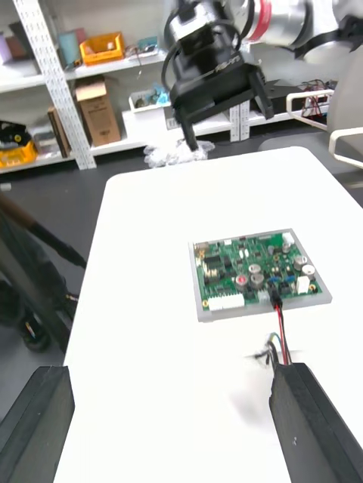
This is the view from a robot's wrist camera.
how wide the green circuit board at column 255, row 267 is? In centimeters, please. 18.7
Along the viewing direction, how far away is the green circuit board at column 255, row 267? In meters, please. 0.490
